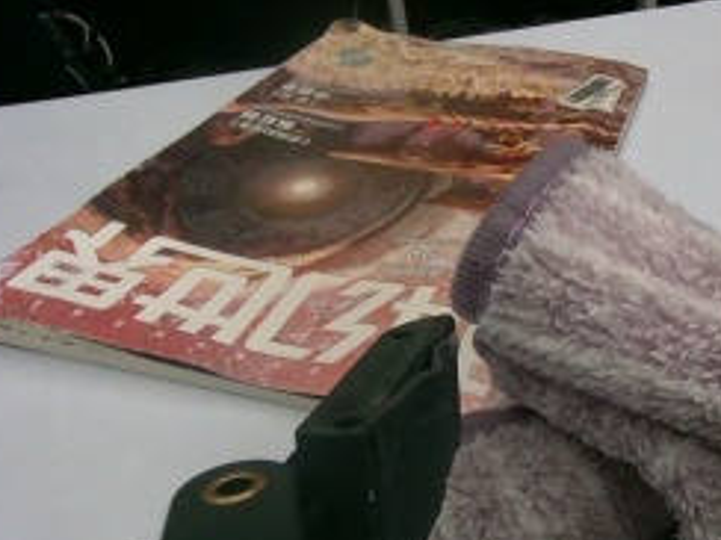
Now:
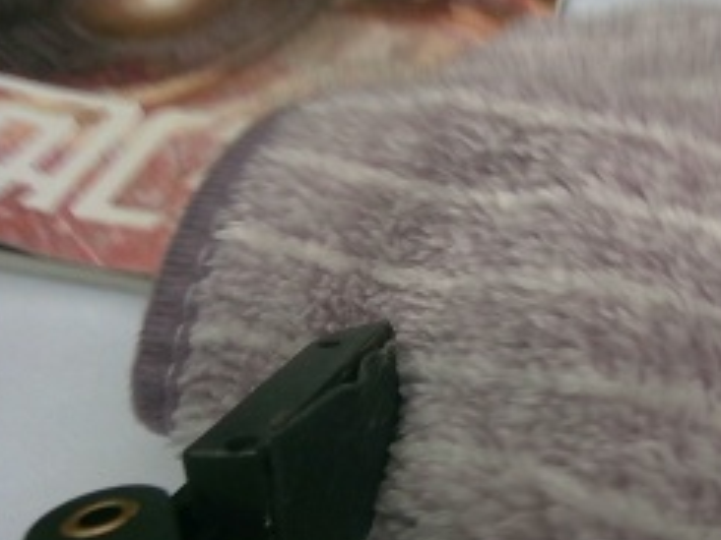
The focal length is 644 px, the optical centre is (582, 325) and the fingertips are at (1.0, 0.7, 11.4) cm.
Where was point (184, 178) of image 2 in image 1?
[322, 323]
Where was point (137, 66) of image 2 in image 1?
[289, 240]
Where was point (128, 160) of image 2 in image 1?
[284, 310]
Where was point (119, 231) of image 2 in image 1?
[278, 361]
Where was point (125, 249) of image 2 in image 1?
[283, 374]
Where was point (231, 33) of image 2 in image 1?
[356, 217]
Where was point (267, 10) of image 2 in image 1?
[381, 200]
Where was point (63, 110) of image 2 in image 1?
[239, 272]
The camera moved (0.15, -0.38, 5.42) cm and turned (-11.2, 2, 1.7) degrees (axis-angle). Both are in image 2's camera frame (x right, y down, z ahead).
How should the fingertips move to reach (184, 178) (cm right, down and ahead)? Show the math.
In image 1: (322, 323)
Lens distortion: small
Corrected for the turn = (322, 323) rotated by (11.2, -2, -1.7) degrees = (288, 203)
Disparity in x = 288 - 184 = 104 px
Pixels from centre = 288 - 582 = -294 px
Depth = (focal length * move right - pixels from centre * move ahead) / disparity = (644 * 0.15 - (-294) * 5.42) / 104 = (96.6 - (-1593.48)) / 104 = 1690.08 / 104 = 16.3 cm
Right of the camera = (x - centre x) * depth / focal length = (184 - 582) * 16.3 / 644 = -10.1 cm
Down from the camera = (y - centre y) * depth / focal length = (178 - 325) * 16.3 / 644 = -3.7 cm
Offset = (right, down, depth) - fingertips = (-10.1, -3.7, 16.3) - (1.0, 0.7, 11.4) = (-11.1, -4.4, 4.9) cm
Is that point where the fingertips would close? no
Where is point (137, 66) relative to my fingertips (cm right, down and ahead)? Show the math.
In image 1: (289, 240)
Lens distortion: small
Corrected for the turn = (289, 240) rotated by (11.2, -2, -1.7) degrees = (243, 114)
Disparity in x = 243 - 137 = 106 px
Pixels from centre = 243 - 582 = -339 px
Depth = (focal length * move right - pixels from centre * move ahead) / disparity = (644 * 0.15 - (-339) * 5.42) / 106 = (96.6 - (-1837.38)) / 106 = 1933.98 / 106 = 18.2 cm
Right of the camera ≈ -12.7 cm
Down from the camera ≈ -7.5 cm
Offset = (right, down, depth) - fingertips = (-12.7, -7.5, 18.2) - (1.0, 0.7, 11.4) = (-13.7, -8.2, 6.8) cm
Is that point where the fingertips would close? no
